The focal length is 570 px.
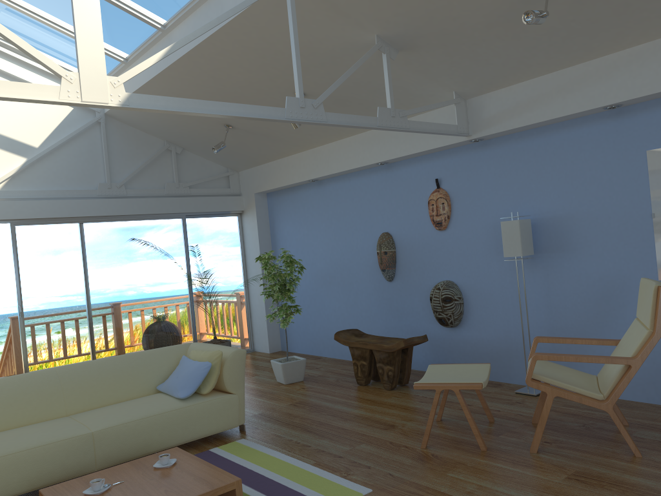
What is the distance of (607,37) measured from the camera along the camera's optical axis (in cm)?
390

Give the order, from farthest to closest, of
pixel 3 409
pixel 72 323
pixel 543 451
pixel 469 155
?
pixel 72 323 → pixel 469 155 → pixel 3 409 → pixel 543 451

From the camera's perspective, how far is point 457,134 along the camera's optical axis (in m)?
4.90

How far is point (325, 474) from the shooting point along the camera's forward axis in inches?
136

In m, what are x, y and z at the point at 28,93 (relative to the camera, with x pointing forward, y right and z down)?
(2.82, -1.49, -0.76)

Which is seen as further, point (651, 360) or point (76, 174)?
point (76, 174)

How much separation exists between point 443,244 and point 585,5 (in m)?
2.54

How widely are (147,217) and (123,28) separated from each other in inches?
95.2

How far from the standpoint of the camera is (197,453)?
4088 mm

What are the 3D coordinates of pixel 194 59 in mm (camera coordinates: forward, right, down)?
(5285, -1255, -1737)

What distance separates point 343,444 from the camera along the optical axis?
13.0ft

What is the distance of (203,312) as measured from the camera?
25.3 feet

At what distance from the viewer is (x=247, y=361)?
290 inches

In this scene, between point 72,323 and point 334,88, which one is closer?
point 334,88

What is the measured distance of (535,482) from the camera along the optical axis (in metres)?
3.10

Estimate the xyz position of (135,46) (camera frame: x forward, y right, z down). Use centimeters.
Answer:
(590, -201, -207)

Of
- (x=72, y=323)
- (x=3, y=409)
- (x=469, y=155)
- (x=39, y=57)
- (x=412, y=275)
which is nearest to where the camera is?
(x=39, y=57)

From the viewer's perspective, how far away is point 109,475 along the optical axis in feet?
10.6

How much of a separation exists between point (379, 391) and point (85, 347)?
11.8 ft

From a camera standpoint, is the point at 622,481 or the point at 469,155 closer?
the point at 622,481

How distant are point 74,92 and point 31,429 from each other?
2.28 m

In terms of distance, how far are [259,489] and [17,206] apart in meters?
4.60

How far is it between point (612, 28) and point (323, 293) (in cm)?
438
